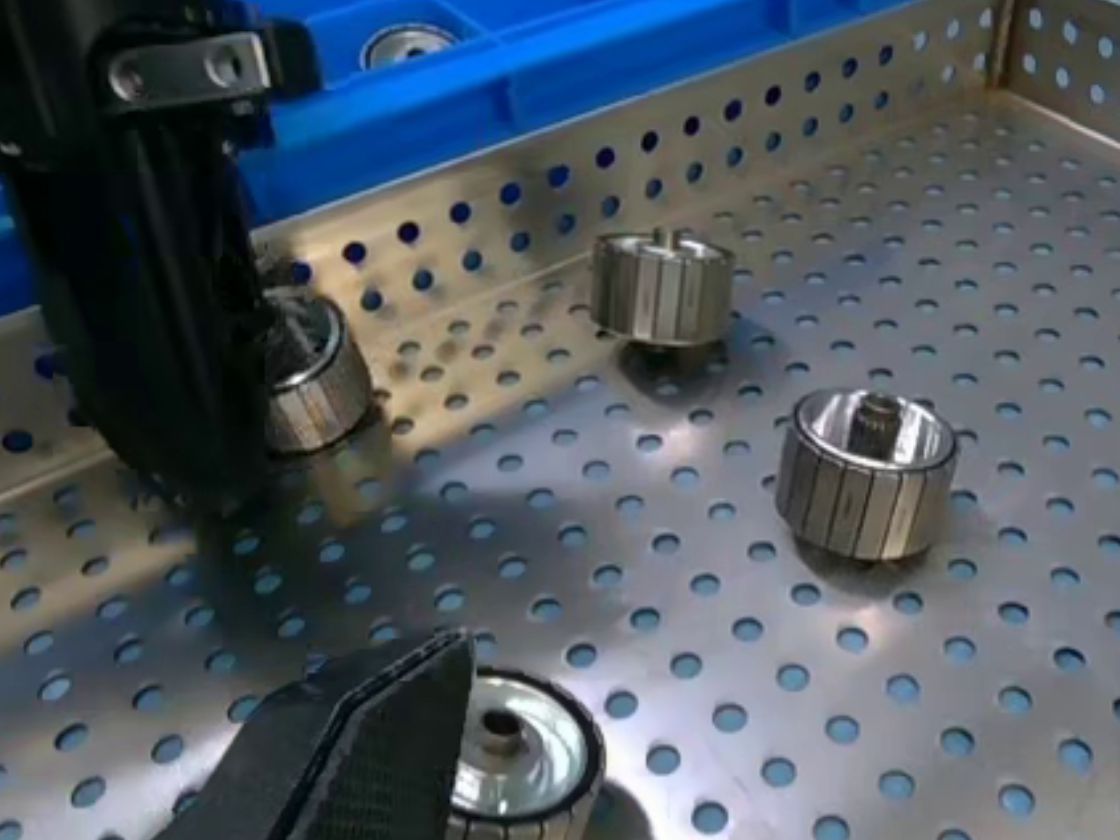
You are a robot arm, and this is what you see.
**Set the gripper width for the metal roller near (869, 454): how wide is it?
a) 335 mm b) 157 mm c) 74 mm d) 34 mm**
d

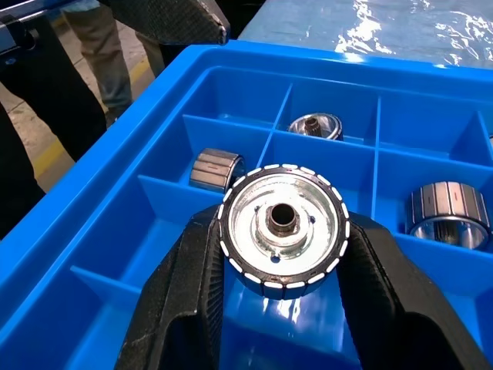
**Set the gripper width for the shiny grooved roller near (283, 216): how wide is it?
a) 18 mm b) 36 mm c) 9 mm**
b

